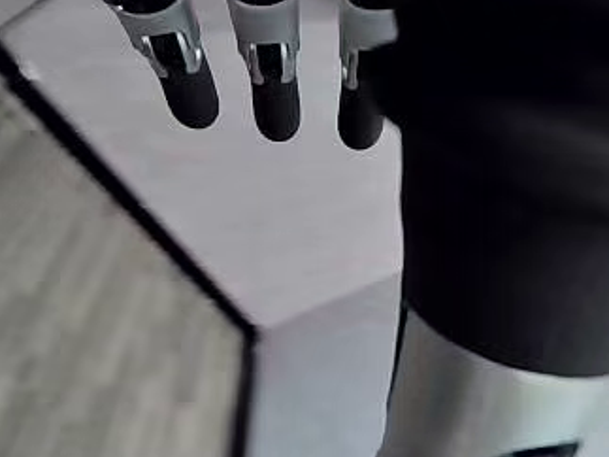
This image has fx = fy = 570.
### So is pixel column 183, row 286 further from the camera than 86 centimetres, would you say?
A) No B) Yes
B

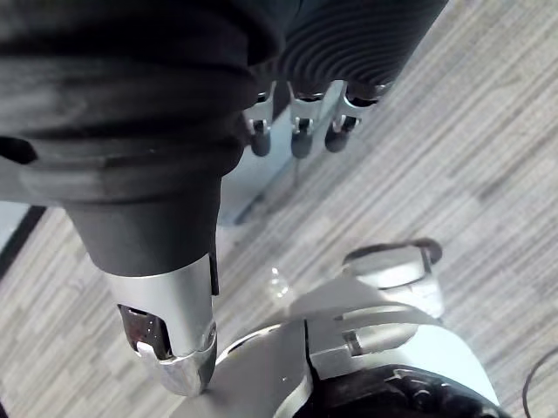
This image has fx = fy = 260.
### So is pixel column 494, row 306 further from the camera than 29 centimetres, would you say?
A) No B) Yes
B

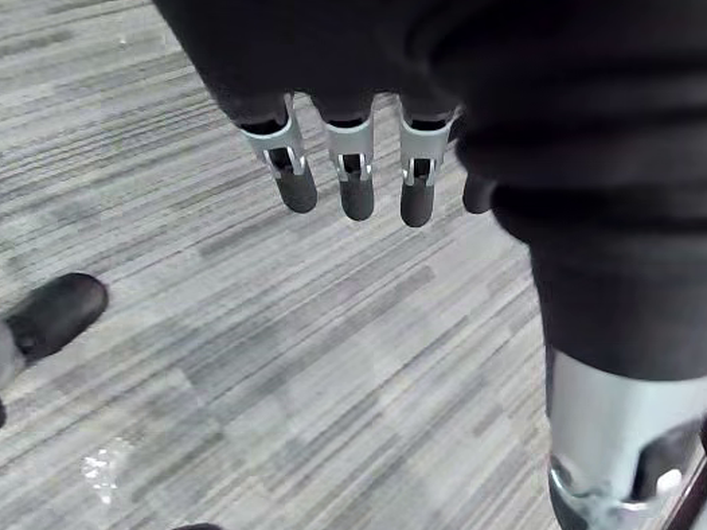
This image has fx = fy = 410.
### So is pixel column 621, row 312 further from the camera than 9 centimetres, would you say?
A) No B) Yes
A

